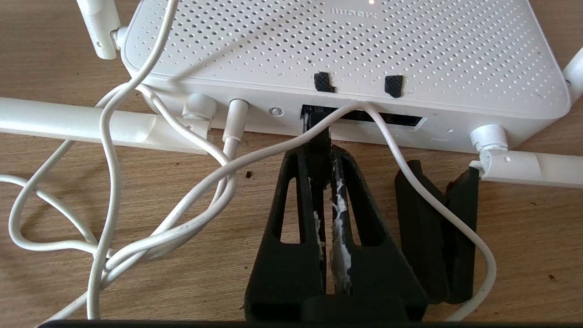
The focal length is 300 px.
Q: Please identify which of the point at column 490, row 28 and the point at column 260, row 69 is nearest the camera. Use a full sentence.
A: Looking at the point at column 490, row 28 and the point at column 260, row 69, what sits nearer the lens is the point at column 260, row 69.
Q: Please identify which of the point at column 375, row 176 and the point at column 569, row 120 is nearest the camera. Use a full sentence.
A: Looking at the point at column 375, row 176 and the point at column 569, row 120, what sits nearer the lens is the point at column 375, row 176.
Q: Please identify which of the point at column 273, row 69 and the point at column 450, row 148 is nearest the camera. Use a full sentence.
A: Looking at the point at column 273, row 69 and the point at column 450, row 148, what sits nearer the lens is the point at column 273, row 69.
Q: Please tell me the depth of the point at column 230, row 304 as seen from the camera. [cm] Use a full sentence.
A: Judging by eye, the point at column 230, row 304 is 13.0 centimeters from the camera.
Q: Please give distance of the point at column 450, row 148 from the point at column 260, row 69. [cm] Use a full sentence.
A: A straight line from the point at column 450, row 148 to the point at column 260, row 69 would be 11.7 centimeters long.
